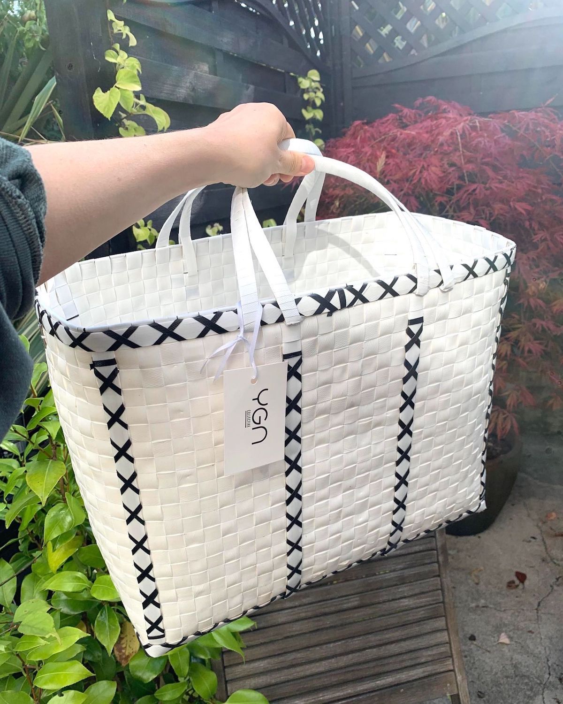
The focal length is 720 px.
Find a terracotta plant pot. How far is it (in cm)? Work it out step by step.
Location: (493, 490)
Edges: (467, 534), (521, 440)
Size in pixels = √((521 − 467)² + (534 − 440)²) = 108 px
Physical size ≈ 25.6 cm
Depth = focal length × physical size / size in pixels = 720 × 25.6 / 108 = 170.7 cm
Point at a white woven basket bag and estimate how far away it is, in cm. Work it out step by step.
Location: (340, 398)
Edges: (90, 514), (512, 250)
Size in pixels = √((512 − 90)² + (514 − 250)²) = 498 px
Physical size ≈ 53.3 cm
Depth = focal length × physical size / size in pixels = 720 × 53.3 / 498 = 77.1 cm
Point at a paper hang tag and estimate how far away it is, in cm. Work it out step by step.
Location: (254, 417)
Edges: (244, 470), (262, 366)
Size in pixels = √((262 − 244)² + (470 − 366)²) = 106 px
Physical size ≈ 10.3 cm
Depth = focal length × physical size / size in pixels = 720 × 10.3 / 106 = 70.0 cm
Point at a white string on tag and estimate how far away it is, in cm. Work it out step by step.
Location: (236, 341)
Edges: (215, 381), (261, 306)
Size in pixels = √((261 − 215)² + (381 − 306)²) = 88 px
Physical size ≈ 8.1 cm
Depth = focal length × physical size / size in pixels = 720 × 8.1 / 88 = 66.3 cm
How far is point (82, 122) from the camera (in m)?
1.13
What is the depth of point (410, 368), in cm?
80.0
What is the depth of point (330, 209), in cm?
161.3
